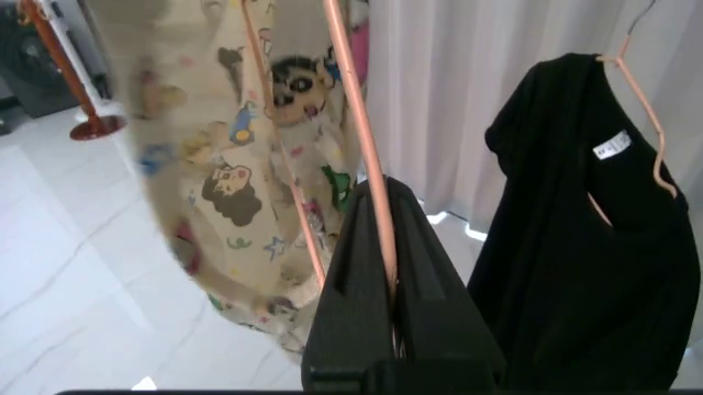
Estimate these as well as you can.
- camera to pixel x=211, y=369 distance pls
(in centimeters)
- About 118.1 cm from the camera.
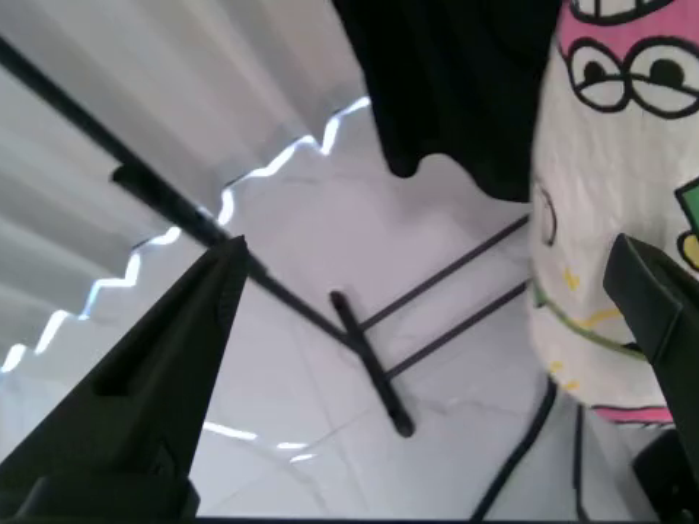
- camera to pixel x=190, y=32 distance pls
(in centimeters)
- About 108.5 cm from the camera.
